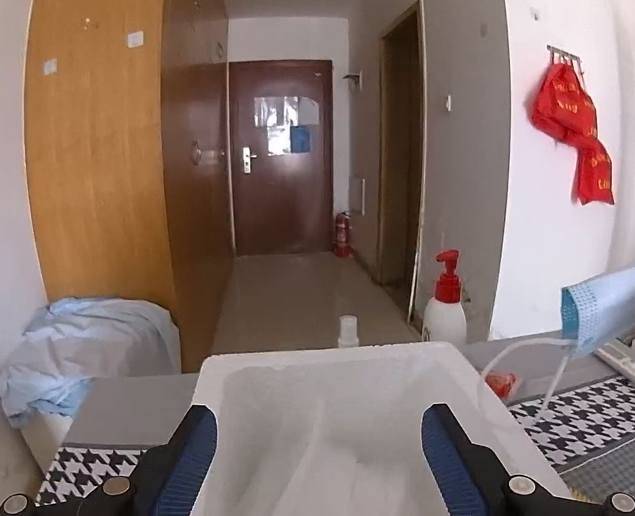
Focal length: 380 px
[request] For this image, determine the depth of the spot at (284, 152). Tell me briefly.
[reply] The spot at (284, 152) is at a depth of 3.68 metres.
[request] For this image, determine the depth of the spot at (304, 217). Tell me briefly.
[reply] The spot at (304, 217) is at a depth of 3.88 metres.
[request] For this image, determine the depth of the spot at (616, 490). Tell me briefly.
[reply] The spot at (616, 490) is at a depth of 0.24 metres.
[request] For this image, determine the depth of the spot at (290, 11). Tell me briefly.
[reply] The spot at (290, 11) is at a depth of 3.17 metres.
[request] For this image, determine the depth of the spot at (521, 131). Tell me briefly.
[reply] The spot at (521, 131) is at a depth of 1.25 metres.
